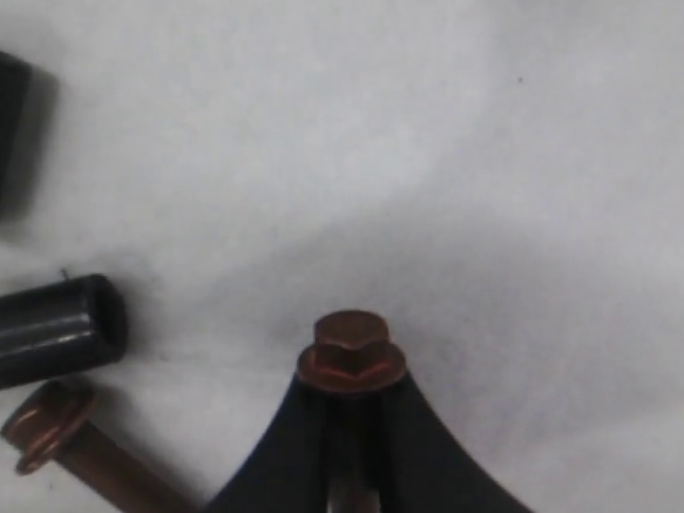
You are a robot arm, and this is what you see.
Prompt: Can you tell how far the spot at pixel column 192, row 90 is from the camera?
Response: Approximately 4.2 in.

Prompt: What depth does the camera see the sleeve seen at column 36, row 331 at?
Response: 4.1 in or so.

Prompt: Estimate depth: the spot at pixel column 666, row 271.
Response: Roughly 5.1 in.

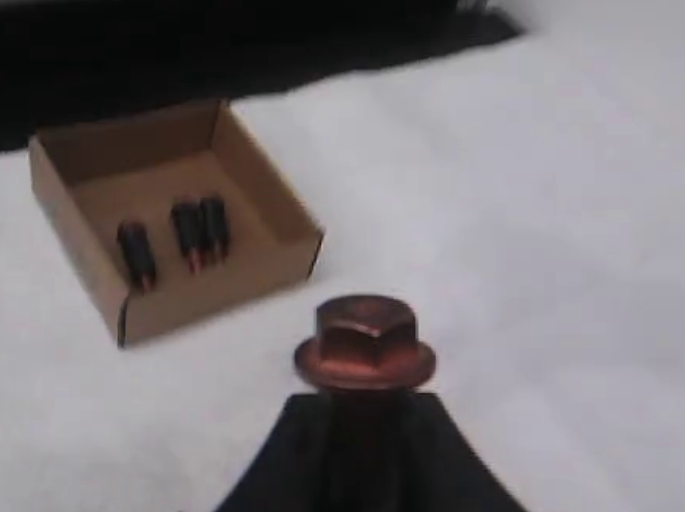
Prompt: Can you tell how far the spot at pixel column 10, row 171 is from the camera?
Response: Approximately 22.8 in.

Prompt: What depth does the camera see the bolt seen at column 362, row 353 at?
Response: 4.3 in or so.

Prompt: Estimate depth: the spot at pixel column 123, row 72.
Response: Roughly 27.2 in.

